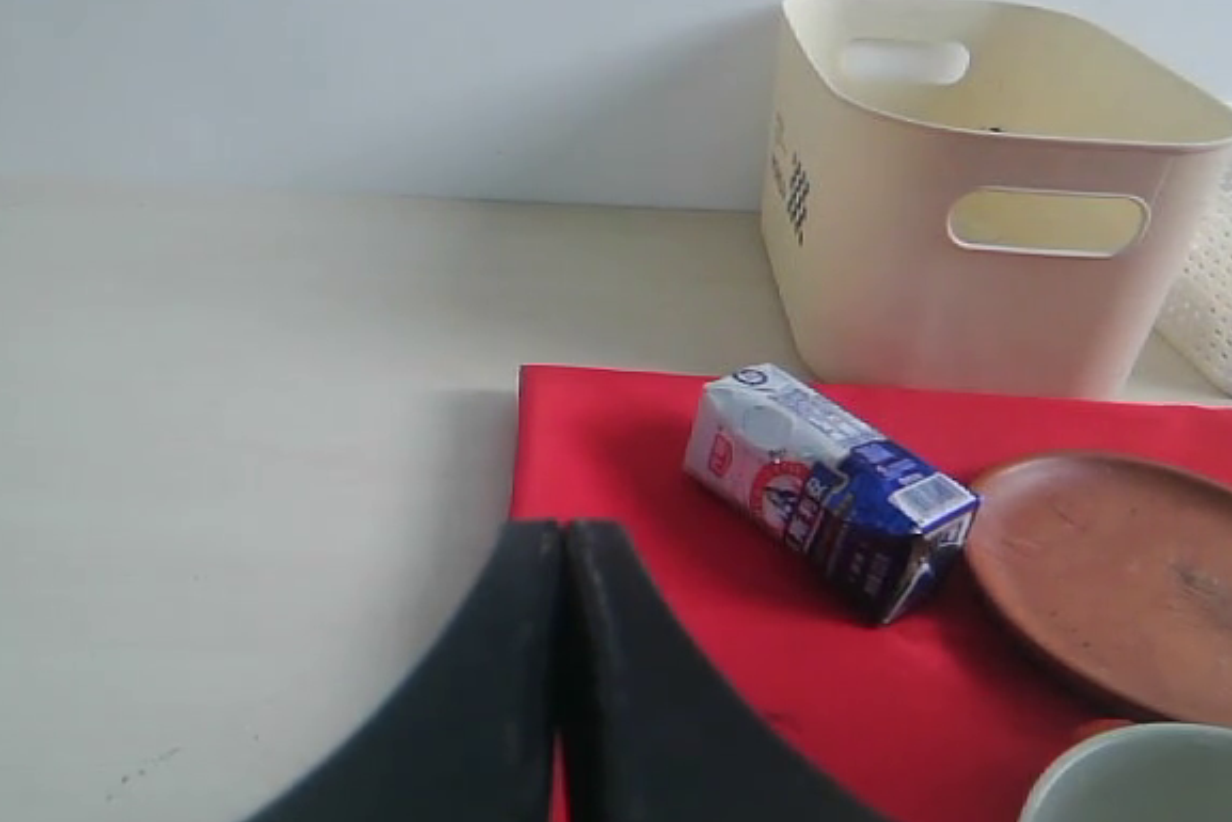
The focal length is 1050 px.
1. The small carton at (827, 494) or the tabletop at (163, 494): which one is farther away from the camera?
The tabletop.
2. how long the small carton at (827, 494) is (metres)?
About 0.106 metres.
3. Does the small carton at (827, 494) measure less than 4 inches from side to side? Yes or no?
Yes.
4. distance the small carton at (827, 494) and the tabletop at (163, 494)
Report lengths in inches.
About 10.5 inches.
